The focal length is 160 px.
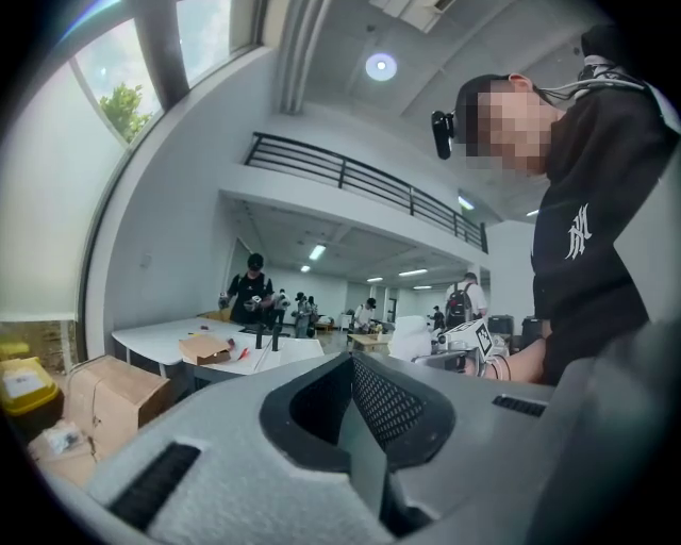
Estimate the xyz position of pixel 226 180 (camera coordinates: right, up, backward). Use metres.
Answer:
(-1.608, 1.254, -1.692)

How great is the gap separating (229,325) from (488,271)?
5.850 metres

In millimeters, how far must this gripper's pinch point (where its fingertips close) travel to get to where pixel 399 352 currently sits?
171

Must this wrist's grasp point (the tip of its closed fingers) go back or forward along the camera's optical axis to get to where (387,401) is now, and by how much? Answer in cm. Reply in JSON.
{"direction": "back", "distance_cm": 4.2}

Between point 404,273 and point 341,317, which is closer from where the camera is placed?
point 404,273

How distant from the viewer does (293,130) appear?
7.694ft

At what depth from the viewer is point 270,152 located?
2112mm

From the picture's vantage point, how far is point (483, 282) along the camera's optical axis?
4114mm

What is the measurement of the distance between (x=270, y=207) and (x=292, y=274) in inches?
130.71

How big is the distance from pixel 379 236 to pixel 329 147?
1981 millimetres

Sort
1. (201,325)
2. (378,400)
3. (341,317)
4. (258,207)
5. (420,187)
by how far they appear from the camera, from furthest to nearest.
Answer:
(341,317) > (420,187) > (258,207) > (201,325) > (378,400)

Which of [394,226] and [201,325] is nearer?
[201,325]

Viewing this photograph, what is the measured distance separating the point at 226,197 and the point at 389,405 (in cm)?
274.4

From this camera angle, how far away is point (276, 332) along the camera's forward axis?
1033 mm

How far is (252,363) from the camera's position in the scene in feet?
2.458

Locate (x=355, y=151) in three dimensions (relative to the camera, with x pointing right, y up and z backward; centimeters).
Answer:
(20.4, 240.0, -271.9)

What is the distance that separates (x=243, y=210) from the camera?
2.524 m

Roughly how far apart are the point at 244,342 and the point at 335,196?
212.4 cm

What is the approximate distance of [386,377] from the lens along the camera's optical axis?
7.3 centimetres

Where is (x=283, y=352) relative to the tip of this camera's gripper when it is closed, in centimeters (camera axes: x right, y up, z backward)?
(-44.0, -50.2, -90.3)

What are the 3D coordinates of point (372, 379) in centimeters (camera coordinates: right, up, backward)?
(1.6, -6.1, -8.1)

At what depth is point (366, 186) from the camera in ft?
8.775

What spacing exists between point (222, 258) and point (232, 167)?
1.438m

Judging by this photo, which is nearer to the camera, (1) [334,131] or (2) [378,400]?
(2) [378,400]

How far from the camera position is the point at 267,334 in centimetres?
133.6

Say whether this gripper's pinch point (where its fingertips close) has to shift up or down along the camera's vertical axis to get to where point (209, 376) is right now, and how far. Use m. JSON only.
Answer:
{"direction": "down", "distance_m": 0.476}

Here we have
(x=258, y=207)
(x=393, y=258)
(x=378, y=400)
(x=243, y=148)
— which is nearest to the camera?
(x=378, y=400)
